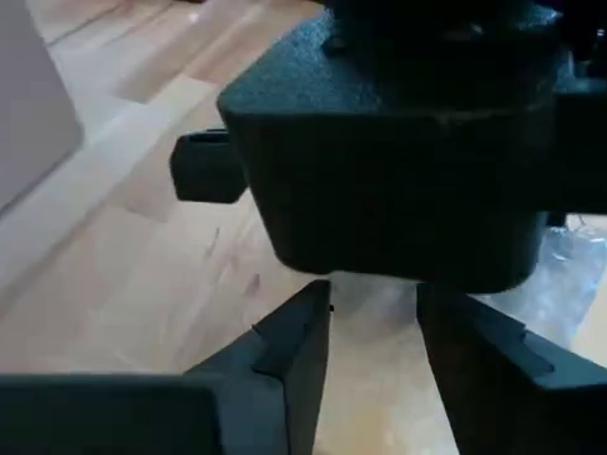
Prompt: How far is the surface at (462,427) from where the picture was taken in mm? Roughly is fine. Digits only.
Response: 89

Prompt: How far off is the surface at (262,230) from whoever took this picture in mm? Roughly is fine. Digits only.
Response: 283

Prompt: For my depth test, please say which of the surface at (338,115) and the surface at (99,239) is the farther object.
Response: surface at (99,239)

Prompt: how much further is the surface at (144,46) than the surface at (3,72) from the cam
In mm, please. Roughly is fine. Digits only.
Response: 197

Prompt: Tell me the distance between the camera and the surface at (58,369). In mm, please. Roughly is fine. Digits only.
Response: 216

